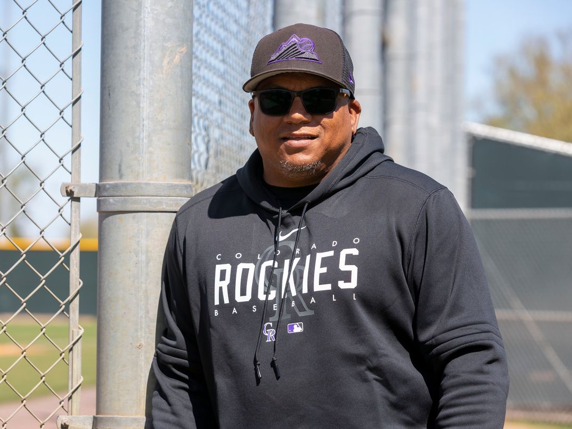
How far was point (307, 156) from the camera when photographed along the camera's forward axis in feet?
6.84

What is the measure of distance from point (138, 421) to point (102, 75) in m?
1.01

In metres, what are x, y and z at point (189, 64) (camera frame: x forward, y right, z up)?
(2.13, -0.29, 0.45)

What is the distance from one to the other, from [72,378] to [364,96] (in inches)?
82.2

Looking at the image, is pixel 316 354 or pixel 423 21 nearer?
pixel 316 354

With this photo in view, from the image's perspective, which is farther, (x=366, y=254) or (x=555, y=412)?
(x=555, y=412)

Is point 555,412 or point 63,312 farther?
point 555,412

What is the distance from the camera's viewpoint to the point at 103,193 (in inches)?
80.4

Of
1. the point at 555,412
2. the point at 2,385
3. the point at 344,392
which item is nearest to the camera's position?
the point at 344,392

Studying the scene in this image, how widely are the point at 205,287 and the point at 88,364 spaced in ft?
41.6

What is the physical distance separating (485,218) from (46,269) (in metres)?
14.2

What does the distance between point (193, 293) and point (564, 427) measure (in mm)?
7966

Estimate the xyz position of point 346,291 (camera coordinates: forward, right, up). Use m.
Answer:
(1.92, 0.16, -0.21)

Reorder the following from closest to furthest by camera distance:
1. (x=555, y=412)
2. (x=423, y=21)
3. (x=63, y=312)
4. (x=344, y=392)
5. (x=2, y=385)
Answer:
1. (x=344, y=392)
2. (x=63, y=312)
3. (x=423, y=21)
4. (x=555, y=412)
5. (x=2, y=385)

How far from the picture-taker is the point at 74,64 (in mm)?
2144

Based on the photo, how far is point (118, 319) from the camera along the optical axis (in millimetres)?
2031

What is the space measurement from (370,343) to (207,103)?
127cm

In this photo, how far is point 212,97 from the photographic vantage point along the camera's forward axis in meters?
2.86

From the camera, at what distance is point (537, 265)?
395 inches

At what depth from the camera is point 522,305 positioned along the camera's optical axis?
10.0 metres

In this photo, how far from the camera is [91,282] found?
20806mm

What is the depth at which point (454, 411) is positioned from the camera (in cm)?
185

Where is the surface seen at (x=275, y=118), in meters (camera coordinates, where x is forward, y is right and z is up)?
(2.12, -0.03, 0.29)
